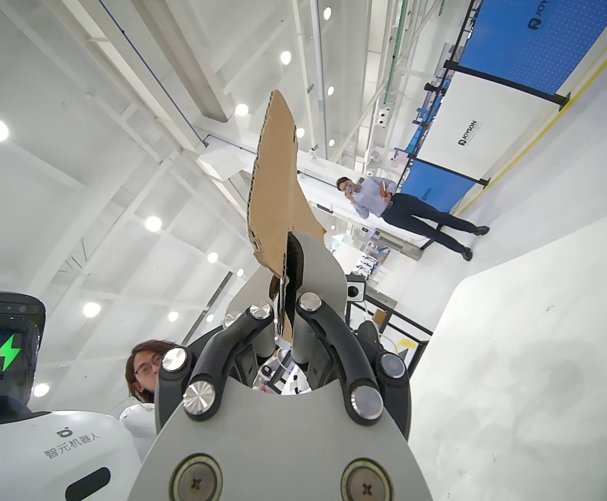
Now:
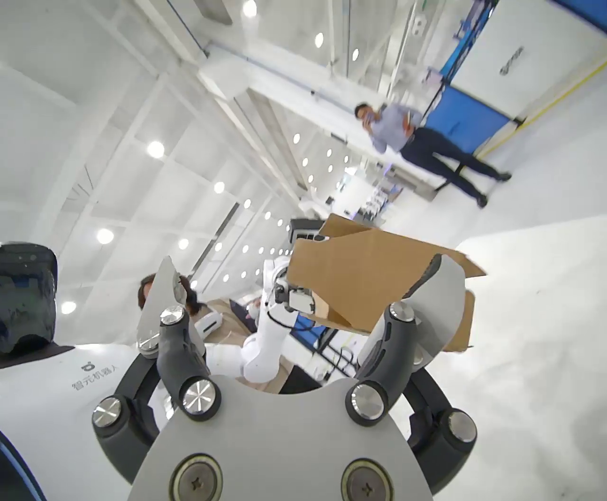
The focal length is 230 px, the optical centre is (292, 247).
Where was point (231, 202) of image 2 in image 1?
[224, 272]
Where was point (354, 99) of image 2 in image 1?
[335, 176]
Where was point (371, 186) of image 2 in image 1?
[358, 250]
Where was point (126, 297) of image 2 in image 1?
[105, 379]
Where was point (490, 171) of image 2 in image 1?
[468, 227]
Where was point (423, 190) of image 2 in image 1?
[409, 250]
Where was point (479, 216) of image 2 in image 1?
[467, 267]
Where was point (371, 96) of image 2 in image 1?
[349, 172]
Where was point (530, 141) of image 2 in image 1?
[497, 196]
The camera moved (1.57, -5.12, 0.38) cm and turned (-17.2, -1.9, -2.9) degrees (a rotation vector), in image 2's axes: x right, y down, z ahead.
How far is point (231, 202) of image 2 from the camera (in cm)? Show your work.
Match in image 1: (224, 272)
Lens distortion: small
Corrected for the turn = (224, 272) rotated by (17.2, 1.9, 2.9) degrees = (232, 199)
Disparity in y = 199 − 202 = -3 px, too small to triangulate
Depth by eye ≈ 486.4 cm
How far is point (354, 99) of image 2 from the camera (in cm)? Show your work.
Match in image 1: (335, 176)
Lens distortion: too large to triangulate
Depth by eye ≈ 273.9 cm
